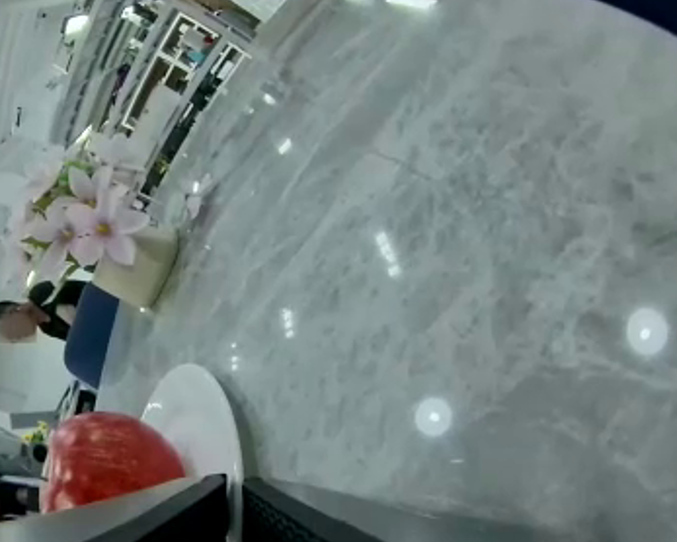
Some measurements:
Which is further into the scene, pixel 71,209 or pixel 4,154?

pixel 4,154

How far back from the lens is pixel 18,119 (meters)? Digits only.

1.33

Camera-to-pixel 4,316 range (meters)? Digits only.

0.82

